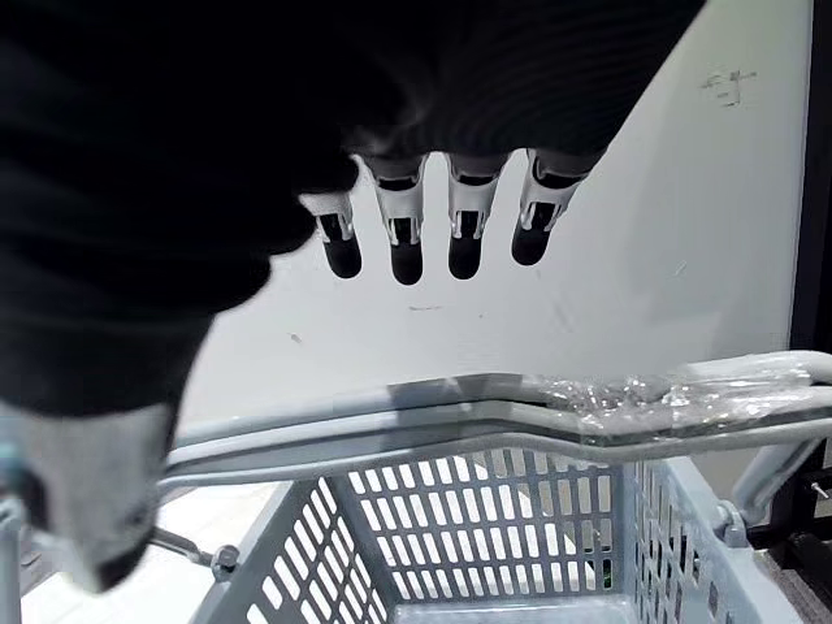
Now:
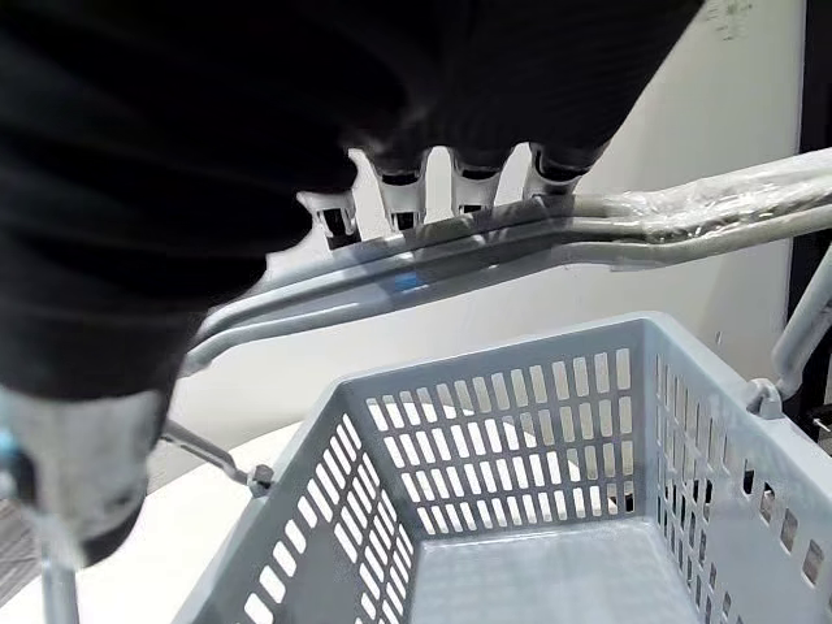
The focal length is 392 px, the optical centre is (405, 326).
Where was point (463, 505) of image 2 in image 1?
[439, 572]
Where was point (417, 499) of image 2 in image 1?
[393, 564]
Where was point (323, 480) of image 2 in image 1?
[291, 554]
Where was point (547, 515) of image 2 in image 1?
[525, 587]
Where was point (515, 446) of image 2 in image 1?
[493, 517]
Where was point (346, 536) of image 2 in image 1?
[313, 612]
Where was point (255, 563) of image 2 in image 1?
out of view
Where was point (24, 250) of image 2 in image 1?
on the gripper
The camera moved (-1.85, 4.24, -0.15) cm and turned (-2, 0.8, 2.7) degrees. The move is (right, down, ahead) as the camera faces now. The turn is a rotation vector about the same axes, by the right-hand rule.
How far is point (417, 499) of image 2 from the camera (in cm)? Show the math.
Same point in image 1: (393, 564)
Lens distortion: small
Corrected for the turn = (393, 564) rotated by (2, -0.8, -2.7) degrees = (399, 546)
Shift in y = 546 - 499 = 47 px
Pixels from centre = 546 - 326 = 220 px
Depth = (focal length * move down - pixels from centre * move ahead) / shift = (392 * 4.24 - 220 * (-0.15)) / 47 = (1662.08 - (-33)) / 47 = 1695.08 / 47 = 36.1 cm
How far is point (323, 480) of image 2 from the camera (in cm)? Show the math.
Same point in image 1: (291, 554)
Lens distortion: small
Corrected for the turn = (291, 554) rotated by (2, -0.8, -2.7) degrees = (298, 542)
Shift in y = 542 - 480 = 62 px
Pixels from centre = 542 - 326 = 216 px
Depth = (focal length * move down - pixels from centre * move ahead) / shift = (392 * 4.24 - 216 * (-0.15)) / 62 = (1662.08 - (-32.4)) / 62 = 1694.48 / 62 = 27.3 cm
